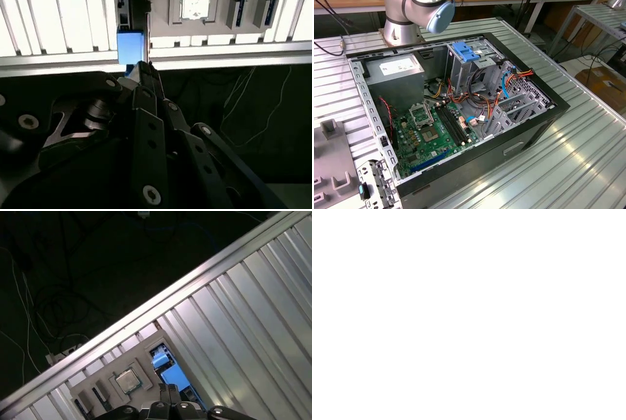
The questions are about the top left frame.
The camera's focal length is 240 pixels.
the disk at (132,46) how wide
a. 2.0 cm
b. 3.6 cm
a. 2.0 cm
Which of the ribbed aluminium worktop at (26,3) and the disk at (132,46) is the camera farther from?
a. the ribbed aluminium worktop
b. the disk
a. the ribbed aluminium worktop
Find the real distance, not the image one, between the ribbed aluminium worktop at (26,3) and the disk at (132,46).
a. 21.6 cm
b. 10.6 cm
a. 21.6 cm
